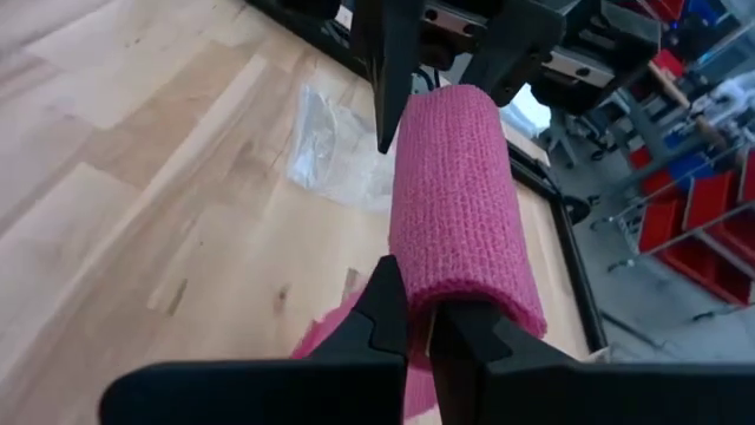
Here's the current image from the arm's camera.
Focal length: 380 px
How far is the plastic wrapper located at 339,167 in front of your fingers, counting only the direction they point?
31.6 centimeters
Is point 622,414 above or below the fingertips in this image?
below
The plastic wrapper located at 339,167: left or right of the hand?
left
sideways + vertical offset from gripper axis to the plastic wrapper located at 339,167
left by 5.6 centimeters, down by 4.5 centimeters
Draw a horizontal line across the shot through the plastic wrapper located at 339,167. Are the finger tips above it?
no
